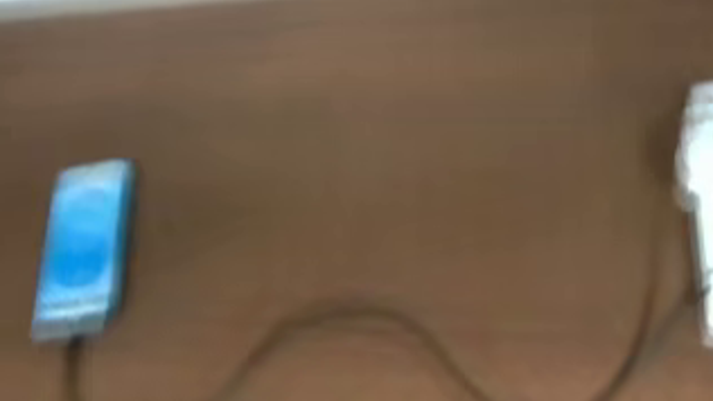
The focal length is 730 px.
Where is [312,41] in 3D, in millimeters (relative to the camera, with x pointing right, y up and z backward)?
(-43, 160, -757)

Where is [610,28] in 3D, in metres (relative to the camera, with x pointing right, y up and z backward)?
(0.238, 0.161, -0.688)

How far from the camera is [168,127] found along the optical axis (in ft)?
2.413

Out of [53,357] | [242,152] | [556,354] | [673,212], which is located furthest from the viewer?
[242,152]

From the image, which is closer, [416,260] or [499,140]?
[416,260]

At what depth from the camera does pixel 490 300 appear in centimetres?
56.9

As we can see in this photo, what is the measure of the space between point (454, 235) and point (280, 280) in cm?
15.1

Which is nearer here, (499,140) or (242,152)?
(499,140)

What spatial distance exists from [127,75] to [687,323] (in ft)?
1.937

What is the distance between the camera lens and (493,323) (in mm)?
558

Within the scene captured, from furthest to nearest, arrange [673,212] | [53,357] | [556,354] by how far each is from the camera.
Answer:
[53,357]
[673,212]
[556,354]

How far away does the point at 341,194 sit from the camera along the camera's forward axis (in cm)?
65.0

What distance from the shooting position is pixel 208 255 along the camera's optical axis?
646 millimetres

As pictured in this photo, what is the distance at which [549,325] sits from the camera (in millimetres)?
548

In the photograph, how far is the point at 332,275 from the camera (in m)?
0.609

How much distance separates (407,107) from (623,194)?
21.2 cm

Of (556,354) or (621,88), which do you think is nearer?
(556,354)

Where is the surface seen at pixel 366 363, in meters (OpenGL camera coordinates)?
(0.009, -0.127, -0.563)

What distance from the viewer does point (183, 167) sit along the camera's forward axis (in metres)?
0.705

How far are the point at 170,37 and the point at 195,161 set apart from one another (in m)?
0.174

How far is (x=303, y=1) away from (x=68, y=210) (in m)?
0.320

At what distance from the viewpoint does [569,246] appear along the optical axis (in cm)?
57.9

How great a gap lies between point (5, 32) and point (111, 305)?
0.408m
